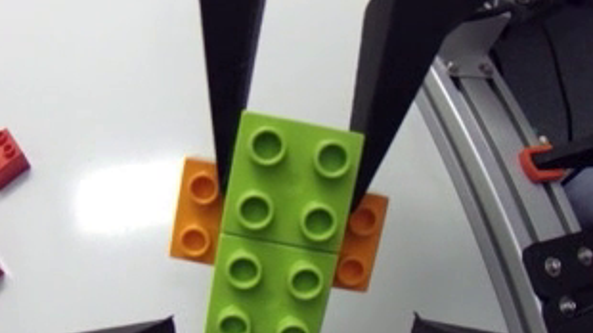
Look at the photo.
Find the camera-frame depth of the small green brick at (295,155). About 10.7 cm.
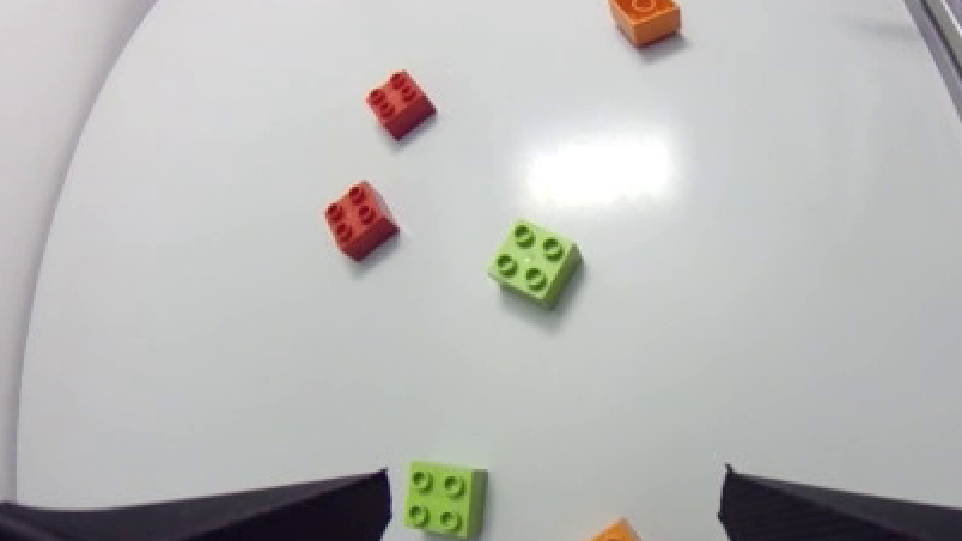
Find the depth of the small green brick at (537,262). About 24.8 cm.
